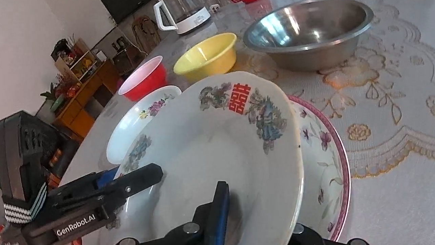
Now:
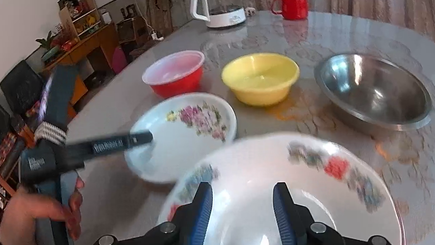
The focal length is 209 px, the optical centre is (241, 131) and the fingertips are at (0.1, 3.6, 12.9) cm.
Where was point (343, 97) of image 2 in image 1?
[283, 47]
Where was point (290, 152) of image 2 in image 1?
[201, 99]
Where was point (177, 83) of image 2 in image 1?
[143, 86]
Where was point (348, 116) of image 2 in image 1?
[281, 56]
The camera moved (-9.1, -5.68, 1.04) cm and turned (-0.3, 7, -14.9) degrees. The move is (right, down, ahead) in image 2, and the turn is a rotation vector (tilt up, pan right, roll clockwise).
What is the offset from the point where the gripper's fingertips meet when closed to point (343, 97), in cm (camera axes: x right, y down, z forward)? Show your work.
In image 1: (283, 47)
Lens distortion: too large to triangulate
Estimated depth ≈ 27.2 cm
Right of the camera ≈ 14.7 cm
Down from the camera ≈ -4.9 cm
Offset = (right, down, depth) − fingertips = (14.7, -4.9, 27.2) − (0.1, 3.6, 12.9) = (14.6, -8.5, 14.3) cm
Between the fingers? no
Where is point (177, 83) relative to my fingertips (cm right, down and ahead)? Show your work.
In image 1: (143, 86)
Lens distortion: too large to triangulate
Estimated depth ≈ 30.6 cm
Right of the camera ≈ -10.0 cm
Down from the camera ≈ -7.4 cm
Offset = (right, down, depth) − fingertips = (-10.0, -7.4, 30.6) − (0.1, 3.6, 12.9) = (-10.1, -11.0, 17.7) cm
Between the fingers? no
